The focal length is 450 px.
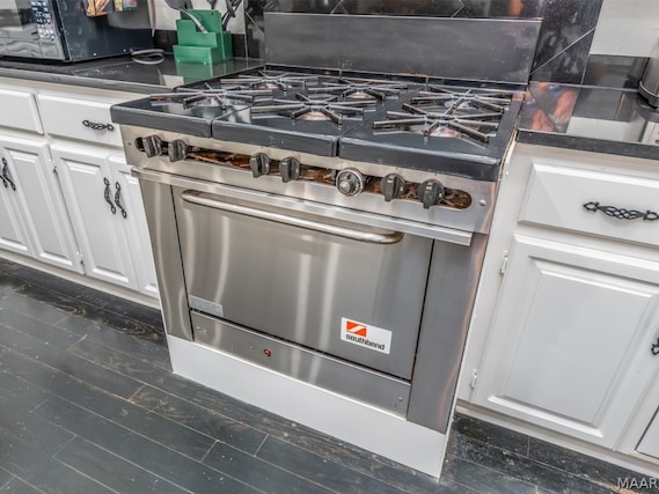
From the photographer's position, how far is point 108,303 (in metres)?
1.85

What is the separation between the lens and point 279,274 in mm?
1128

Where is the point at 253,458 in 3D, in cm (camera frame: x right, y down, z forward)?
(-21, 59, 125)

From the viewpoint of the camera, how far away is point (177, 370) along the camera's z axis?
152cm

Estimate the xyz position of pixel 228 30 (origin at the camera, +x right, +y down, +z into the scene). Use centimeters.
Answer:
(-39, -84, 173)

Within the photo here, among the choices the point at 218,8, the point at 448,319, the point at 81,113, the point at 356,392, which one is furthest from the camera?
the point at 218,8

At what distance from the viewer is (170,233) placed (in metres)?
1.23

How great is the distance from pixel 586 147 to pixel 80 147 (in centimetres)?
150

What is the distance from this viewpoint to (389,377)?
112 centimetres

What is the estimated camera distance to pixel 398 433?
46.9 inches

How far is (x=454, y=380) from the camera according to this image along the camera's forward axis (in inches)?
41.0

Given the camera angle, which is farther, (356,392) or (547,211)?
(356,392)

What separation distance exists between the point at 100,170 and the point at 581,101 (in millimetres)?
1477

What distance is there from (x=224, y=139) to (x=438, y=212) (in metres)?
0.48

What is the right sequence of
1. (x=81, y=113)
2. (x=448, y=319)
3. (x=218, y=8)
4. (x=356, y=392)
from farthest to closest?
(x=218, y=8) → (x=81, y=113) → (x=356, y=392) → (x=448, y=319)

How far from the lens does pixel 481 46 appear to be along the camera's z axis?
1316mm

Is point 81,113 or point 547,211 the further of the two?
point 81,113

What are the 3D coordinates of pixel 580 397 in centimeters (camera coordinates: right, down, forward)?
(64, 38, 115)

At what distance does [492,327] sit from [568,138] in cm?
51

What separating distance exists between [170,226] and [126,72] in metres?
0.62

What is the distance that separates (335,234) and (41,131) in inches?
48.2

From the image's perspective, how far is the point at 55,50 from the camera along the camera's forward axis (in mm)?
1506

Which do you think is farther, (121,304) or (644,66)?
(121,304)
